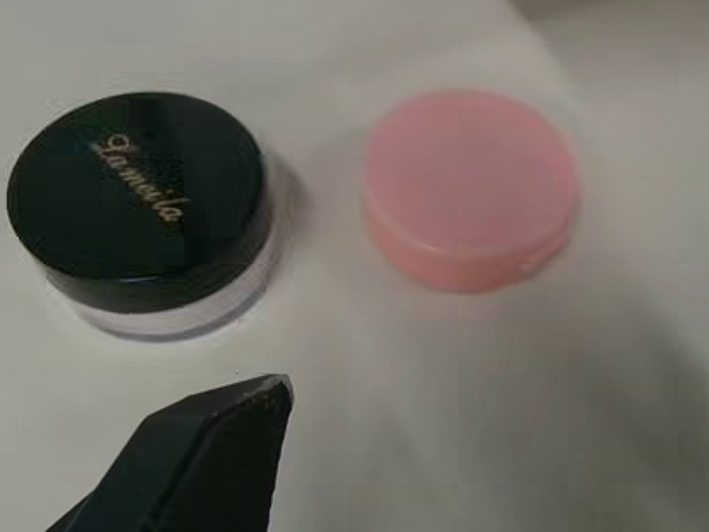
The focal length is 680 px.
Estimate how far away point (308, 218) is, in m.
0.176
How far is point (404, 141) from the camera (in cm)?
17.5
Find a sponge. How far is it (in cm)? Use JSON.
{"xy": [469, 187], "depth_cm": 17.2}
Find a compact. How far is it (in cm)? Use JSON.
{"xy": [141, 187], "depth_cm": 14.7}
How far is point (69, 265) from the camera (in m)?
0.137
